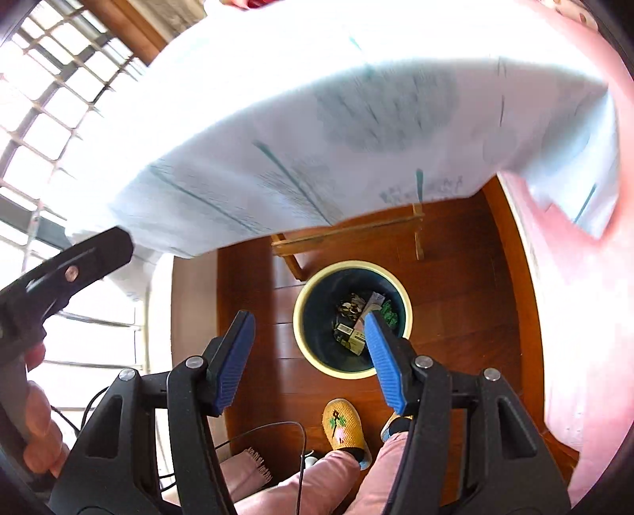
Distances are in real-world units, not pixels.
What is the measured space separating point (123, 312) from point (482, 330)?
1.047 meters

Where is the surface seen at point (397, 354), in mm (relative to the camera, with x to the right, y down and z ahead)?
(33, 41, 83)

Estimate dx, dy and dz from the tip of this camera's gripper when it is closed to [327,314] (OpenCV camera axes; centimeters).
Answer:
(4.5, 13.7, 49.3)

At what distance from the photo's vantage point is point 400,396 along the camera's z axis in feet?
0.214

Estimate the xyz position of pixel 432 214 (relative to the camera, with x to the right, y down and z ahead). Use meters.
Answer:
(0.393, -0.109, 0.705)

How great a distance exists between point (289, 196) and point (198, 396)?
6.30 inches

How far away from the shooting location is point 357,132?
129 mm

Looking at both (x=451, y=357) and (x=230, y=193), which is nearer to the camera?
(x=230, y=193)

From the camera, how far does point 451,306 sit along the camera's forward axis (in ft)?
1.982

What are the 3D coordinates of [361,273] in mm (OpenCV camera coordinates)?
(115, 57, 528)

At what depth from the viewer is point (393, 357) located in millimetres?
82

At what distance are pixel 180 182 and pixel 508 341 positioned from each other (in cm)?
83.3

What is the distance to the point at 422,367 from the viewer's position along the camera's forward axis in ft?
0.237

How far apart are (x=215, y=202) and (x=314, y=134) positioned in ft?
0.344

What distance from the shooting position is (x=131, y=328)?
0.540 m

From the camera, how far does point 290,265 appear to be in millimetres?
749

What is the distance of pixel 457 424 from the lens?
1.626 feet

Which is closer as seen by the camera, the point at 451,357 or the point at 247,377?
the point at 451,357

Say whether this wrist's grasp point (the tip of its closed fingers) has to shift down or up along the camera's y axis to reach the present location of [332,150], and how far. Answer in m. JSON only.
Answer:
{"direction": "up", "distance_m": 0.098}

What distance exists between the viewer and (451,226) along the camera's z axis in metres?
0.672

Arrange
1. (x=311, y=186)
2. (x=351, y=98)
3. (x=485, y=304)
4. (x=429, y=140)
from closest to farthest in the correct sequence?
(x=351, y=98) < (x=429, y=140) < (x=311, y=186) < (x=485, y=304)

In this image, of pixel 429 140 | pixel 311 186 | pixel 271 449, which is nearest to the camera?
pixel 429 140

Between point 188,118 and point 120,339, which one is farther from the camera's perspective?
point 120,339

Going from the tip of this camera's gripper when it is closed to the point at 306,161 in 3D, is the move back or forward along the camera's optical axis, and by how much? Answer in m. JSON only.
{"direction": "forward", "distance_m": 0.024}

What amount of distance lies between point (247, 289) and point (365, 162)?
800mm

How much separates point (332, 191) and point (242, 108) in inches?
3.70

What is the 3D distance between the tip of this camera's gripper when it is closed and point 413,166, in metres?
0.122
